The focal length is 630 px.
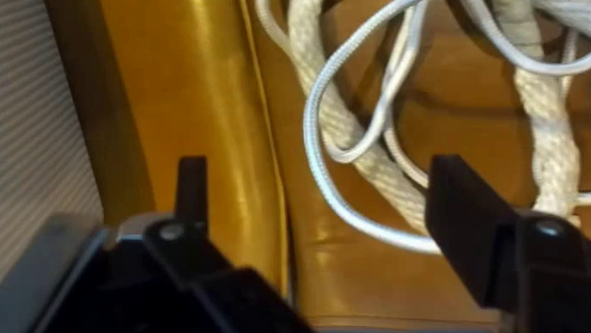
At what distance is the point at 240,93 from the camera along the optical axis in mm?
391

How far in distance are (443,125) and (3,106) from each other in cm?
25.4

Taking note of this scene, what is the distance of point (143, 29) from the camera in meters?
0.39

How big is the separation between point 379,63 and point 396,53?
0.01 m

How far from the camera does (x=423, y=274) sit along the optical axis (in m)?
0.40

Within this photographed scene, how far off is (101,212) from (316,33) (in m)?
0.21

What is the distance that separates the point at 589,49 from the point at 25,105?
0.32 metres

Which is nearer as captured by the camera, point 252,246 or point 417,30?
point 417,30

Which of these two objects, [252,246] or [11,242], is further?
[252,246]

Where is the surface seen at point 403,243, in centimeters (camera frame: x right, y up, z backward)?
(6.1, -4.4, -38.0)

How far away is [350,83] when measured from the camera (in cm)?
37.8

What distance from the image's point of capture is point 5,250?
1.080ft

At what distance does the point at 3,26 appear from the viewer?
34.7 centimetres

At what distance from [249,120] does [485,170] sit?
0.14 meters

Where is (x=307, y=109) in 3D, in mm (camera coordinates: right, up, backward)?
(6, 32, -360)

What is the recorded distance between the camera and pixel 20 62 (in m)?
0.37

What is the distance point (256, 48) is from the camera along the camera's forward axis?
381 mm

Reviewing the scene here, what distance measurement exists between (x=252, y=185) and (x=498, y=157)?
147mm

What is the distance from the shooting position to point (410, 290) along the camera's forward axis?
401 mm

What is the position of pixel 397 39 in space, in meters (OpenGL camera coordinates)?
(0.055, 0.071, -0.355)
